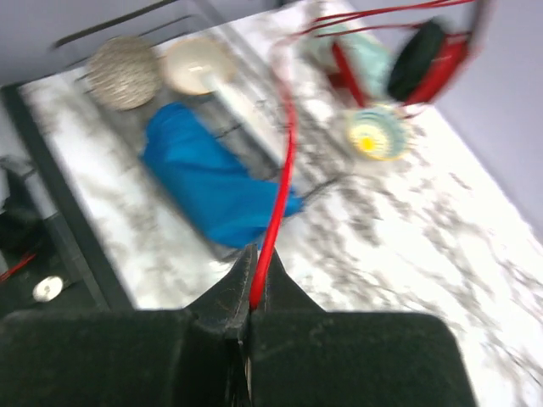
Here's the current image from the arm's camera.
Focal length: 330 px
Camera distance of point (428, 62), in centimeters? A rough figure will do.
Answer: 32 cm.
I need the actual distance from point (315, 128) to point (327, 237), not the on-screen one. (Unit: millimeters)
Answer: 217 mm.
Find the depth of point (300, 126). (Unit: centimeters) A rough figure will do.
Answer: 64 cm.
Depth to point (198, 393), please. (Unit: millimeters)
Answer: 44 mm.
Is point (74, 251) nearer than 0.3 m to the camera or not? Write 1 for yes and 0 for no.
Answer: 0
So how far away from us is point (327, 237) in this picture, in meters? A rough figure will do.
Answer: 0.57 m.
